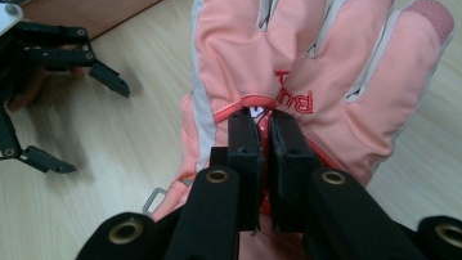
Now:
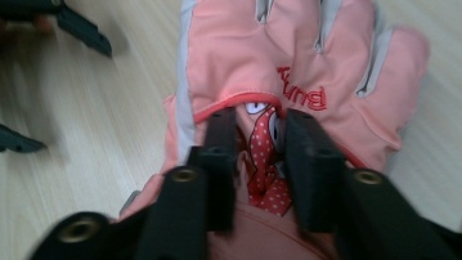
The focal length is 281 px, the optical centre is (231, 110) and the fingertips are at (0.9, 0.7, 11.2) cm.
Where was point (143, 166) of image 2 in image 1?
[159, 181]
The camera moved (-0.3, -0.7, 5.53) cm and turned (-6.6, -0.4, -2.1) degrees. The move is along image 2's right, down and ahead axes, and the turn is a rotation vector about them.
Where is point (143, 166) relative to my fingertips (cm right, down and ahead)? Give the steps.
Match in image 1: (159, 181)
Lens distortion: small
Without the rotation = (159, 181) rotated by (6.6, 0.4, 2.1) degrees = (161, 145)
Disparity in y = 145 - 166 = -21 px
Pixels from centre = 145 - 110 = 35 px
Depth = (focal length · move down - pixels from centre · move ahead) / disparity = (281 · (-0.7) - 35 · 5.53) / (-21) = (-196.7 - 193.55) / (-21) = -390.25 / (-21) = 18.6 cm
Right of the camera = (x - centre x) · depth / focal length = (143 - 231) · 18.6 / 281 = -5.8 cm
Down from the camera = (y - centre y) · depth / focal length = (166 - 110) · 18.6 / 281 = 3.7 cm
Offset = (right, down, depth) - fingertips = (-5.8, 3.7, 18.6) - (0.9, 0.7, 11.2) = (-6.7, 3.0, 7.4) cm
Would the fingertips close on that exact spot? no
